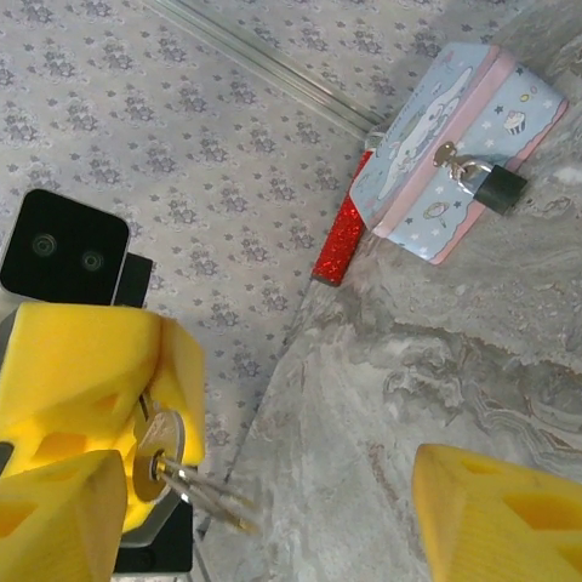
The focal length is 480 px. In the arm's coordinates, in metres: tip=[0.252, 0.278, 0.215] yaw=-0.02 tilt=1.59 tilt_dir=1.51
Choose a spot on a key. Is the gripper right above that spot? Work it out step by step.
Key: pixel (163, 437)
Going straight down, the gripper lands: right of the image
Gap right in the image ≈ -0.007 m
Gap up in the image ≈ 0.006 m
Image right, in the arm's axes = (cos(yaw), sin(yaw)) = (cos(-0.02), sin(-0.02)) = (1.000, -0.020)
Image up, in the arm's axes = (-sin(yaw), cos(yaw)) = (0.020, 1.000)
Move = gap right · image right + gap up · image up = -0.007 · (1.000, -0.020) + 0.006 · (0.020, 1.000) = (-0.007, 0.006) m
Target = tip + move = (0.252, 0.278) + (-0.007, 0.006) = (0.245, 0.284) m
Length of the move = √((-0.007)² + 0.006²) = 0.009 m
Lined up (within 0.02 m)? 0.009 < 0.02, so yes
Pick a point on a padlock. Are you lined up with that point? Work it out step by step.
Padlock: pixel (496, 188)
Going straight down, the gripper lands: right of the image
Gap right in the image ≈ 0.091 m (measured in the arm's xy plane; from this camera angle, the point appears left of the landing spot)
Gap up in the image ≈ 0.307 m
Image right, in the arm's axes = (cos(yaw), sin(yaw)) = (cos(-0.02), sin(-0.02)) = (1.000, -0.020)
Image up, in the arm's axes = (-sin(yaw), cos(yaw)) = (0.020, 1.000)
Move = gap right · image right + gap up · image up = 0.091 · (1.000, -0.020) + 0.307 · (0.020, 1.000) = (0.097, 0.305) m
Target = tip + move = (0.252, 0.278) + (0.097, 0.305) = (0.349, 0.583) m
Length of the move = √(0.097² + 0.305²) = 0.320 m
Lined up (within 0.02 m)? 0.320 ≥ 0.02, so no
